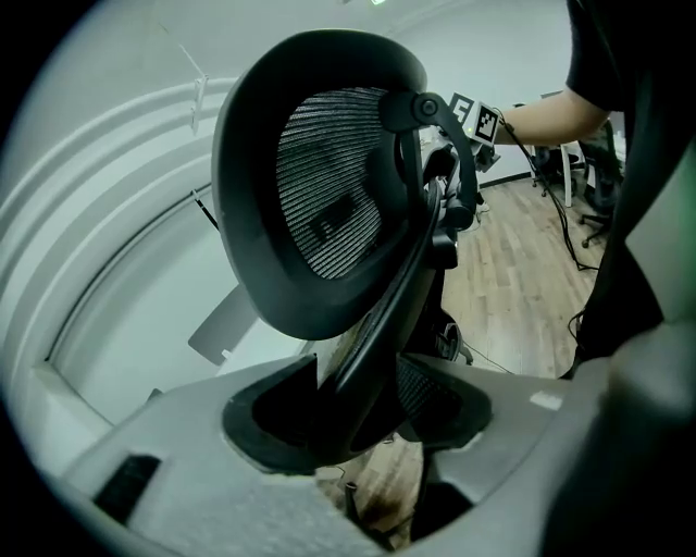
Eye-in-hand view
Say the depth of the surface at <463, 300>. (in mm) 1127 millimetres
How far from the camera would you say the surface at <207, 201> is (mm)? 965 millimetres
Given 500 millimetres, is the surface at <287, 347> nearer the camera than that? no
What's the depth of the surface at <286, 346> in this frame (mm)? 662 millimetres
Depth estimate for the surface at <484, 258>, please. (in mm) 1273 millimetres
Tell me the distance from the viewpoint to the surface at <479, 336>. (in mm) 877 millimetres
How far is it from the surface at <479, 336> over to the surface at <287, 347> (mm)? 1138 millimetres
Quick one: depth of the surface at <236, 297> (mm)? 945 millimetres
